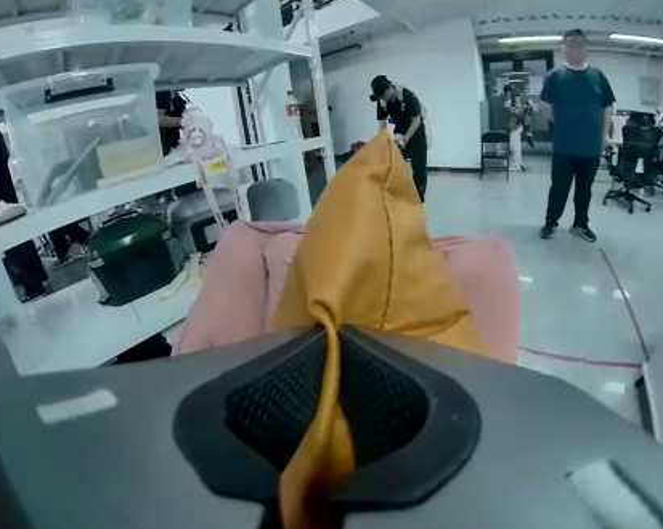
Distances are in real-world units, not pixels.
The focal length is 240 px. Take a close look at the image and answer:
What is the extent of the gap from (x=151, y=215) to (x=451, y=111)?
4501 mm

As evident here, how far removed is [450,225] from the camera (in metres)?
2.359

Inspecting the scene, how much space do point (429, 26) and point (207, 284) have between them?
16.118ft

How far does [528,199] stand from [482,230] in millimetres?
1116

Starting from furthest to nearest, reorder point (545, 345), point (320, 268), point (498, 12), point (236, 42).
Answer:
1. point (498, 12)
2. point (545, 345)
3. point (236, 42)
4. point (320, 268)

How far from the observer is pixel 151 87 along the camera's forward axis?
44.0 cm

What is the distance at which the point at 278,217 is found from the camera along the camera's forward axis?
1.268m

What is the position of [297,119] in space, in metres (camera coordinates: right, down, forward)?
(-0.167, -0.685, 1.011)

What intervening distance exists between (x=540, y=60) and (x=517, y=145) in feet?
6.724

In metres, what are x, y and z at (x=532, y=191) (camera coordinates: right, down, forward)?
(2.720, -0.842, 2.602)

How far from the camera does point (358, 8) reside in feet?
7.745

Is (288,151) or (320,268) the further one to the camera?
(288,151)

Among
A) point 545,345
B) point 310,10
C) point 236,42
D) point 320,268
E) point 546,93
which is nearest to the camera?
point 320,268

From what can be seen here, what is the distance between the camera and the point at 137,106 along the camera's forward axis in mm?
440

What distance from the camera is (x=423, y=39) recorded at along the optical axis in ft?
9.329

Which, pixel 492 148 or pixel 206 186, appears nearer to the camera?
pixel 206 186

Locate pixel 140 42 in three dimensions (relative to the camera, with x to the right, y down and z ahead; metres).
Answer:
(-0.537, -0.560, 0.375)

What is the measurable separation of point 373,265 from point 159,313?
809mm

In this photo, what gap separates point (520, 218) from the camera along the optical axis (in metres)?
2.131

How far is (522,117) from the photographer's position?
2.878m

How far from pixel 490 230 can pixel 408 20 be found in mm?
3600

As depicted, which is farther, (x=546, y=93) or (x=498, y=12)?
(x=498, y=12)

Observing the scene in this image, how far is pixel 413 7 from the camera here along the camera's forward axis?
83.81 inches
